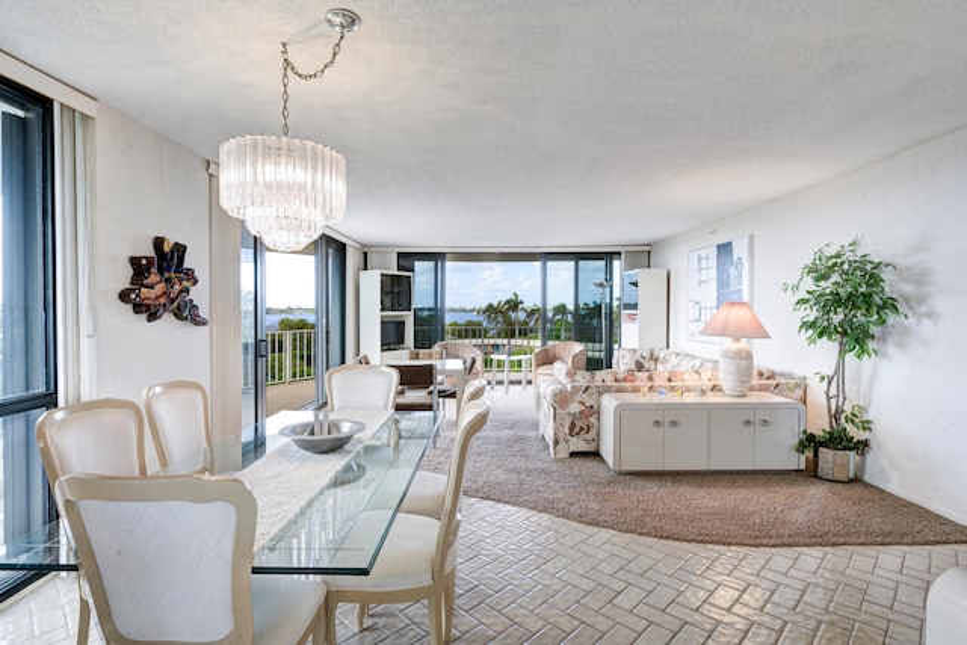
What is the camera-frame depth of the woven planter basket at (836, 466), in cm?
363.7
